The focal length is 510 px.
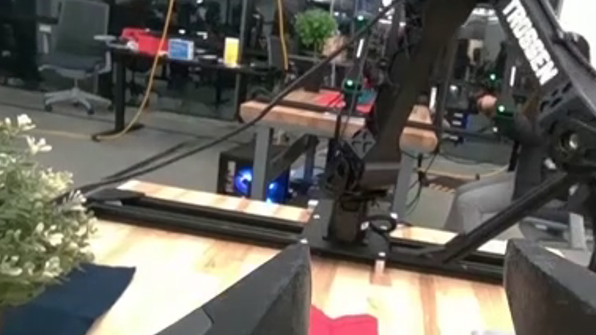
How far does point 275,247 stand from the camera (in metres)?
0.727

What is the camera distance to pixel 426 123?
2008mm

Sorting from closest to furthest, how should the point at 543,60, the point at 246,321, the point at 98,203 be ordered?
1. the point at 246,321
2. the point at 543,60
3. the point at 98,203

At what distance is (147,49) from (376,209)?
3827mm

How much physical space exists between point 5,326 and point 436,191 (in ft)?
10.713

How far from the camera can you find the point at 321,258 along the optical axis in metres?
0.709

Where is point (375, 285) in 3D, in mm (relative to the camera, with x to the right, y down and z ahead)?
(100, 152, 645)

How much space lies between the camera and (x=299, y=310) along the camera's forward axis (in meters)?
0.092

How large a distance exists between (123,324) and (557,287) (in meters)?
0.501

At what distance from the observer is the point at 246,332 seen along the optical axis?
0.221 feet

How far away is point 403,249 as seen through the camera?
2.359ft

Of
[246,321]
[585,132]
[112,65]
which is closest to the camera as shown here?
[246,321]

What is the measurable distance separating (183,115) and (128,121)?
46.2 centimetres

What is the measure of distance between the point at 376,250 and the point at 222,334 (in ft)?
2.156

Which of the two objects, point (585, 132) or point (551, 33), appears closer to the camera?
point (585, 132)

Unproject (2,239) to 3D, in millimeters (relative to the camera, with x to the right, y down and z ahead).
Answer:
(-179, 45, 333)

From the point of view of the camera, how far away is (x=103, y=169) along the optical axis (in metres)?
3.555

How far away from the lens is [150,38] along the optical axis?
430.2cm

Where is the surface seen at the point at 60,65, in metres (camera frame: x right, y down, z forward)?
(-1.997, -0.868, 4.598)

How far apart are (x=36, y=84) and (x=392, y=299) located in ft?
16.950

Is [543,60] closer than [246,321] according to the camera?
No

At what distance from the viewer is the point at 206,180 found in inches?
139.22

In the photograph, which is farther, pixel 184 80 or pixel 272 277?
pixel 184 80
